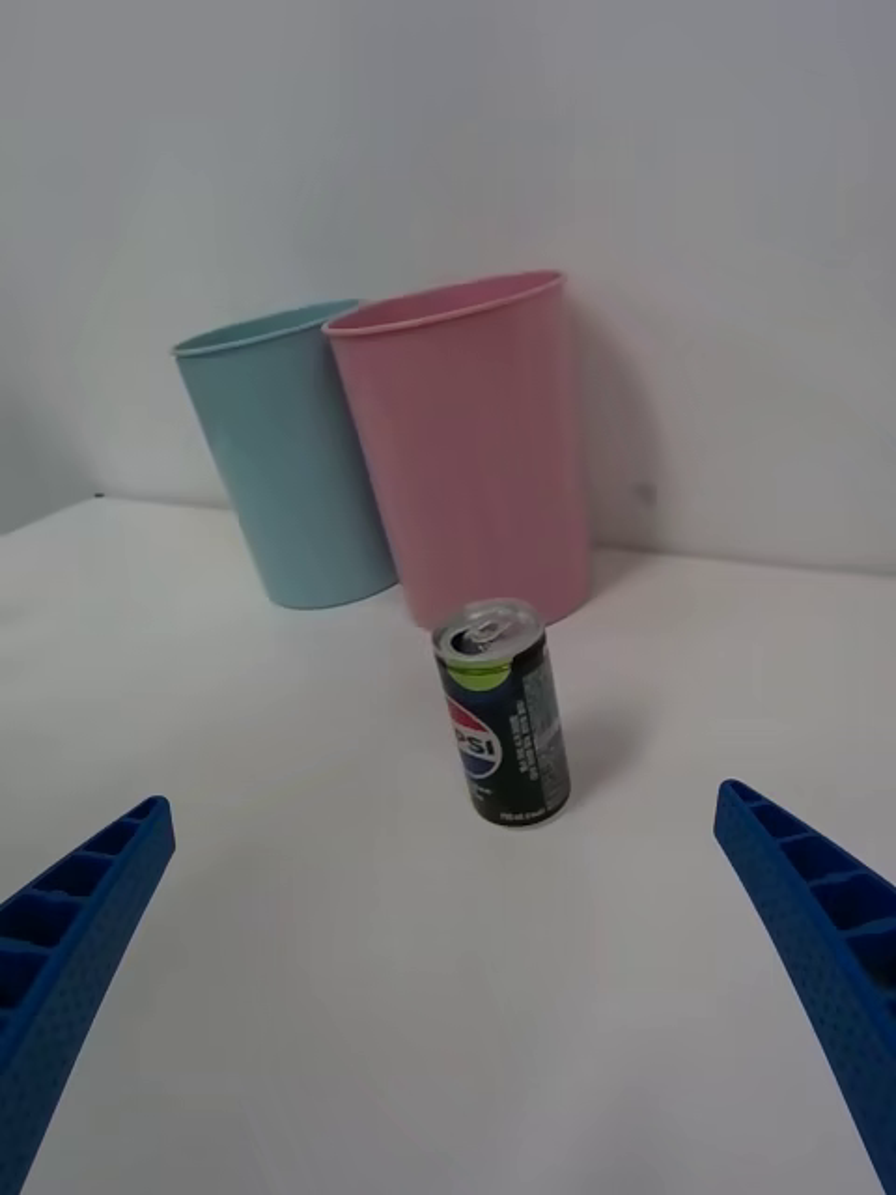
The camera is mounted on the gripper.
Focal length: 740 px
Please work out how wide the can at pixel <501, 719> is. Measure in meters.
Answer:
Roughly 0.049 metres.
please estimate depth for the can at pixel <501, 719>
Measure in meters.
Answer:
Roughly 0.329 metres.
